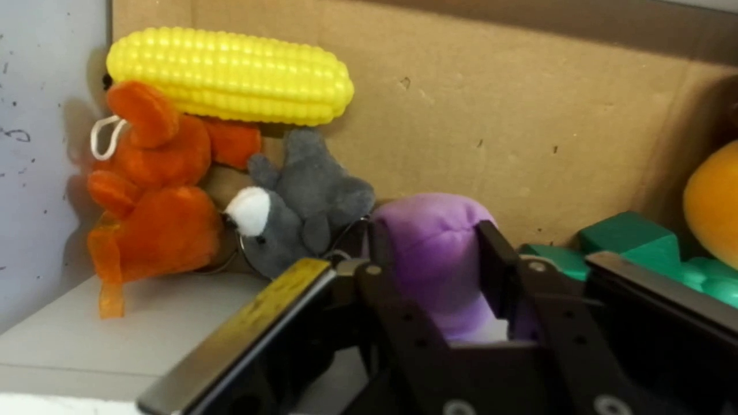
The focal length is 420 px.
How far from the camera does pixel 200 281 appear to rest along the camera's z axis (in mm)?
190

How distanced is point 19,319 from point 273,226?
8.9 centimetres

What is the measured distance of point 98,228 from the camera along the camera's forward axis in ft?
0.529

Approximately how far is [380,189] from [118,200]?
113 mm

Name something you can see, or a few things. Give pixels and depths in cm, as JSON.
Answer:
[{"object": "grey plush", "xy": [317, 184], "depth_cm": 18.1}, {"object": "orange plush", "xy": [166, 225], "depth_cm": 16.2}]

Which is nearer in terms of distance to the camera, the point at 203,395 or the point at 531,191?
the point at 203,395

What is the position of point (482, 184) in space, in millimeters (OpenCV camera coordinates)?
(58, -12, 212)

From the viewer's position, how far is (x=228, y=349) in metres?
0.090

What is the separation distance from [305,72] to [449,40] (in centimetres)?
7.1

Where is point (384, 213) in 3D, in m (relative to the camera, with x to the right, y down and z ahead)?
(0.007, 0.002, 0.168)

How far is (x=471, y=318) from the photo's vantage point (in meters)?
0.157

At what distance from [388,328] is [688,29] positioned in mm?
215

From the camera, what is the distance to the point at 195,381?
8.1 centimetres

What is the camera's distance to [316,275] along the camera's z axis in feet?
0.397

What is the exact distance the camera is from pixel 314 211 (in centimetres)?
18.0

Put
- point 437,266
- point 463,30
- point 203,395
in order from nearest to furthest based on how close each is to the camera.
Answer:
1. point 203,395
2. point 437,266
3. point 463,30

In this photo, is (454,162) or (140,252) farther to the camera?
(454,162)

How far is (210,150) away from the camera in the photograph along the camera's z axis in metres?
0.185
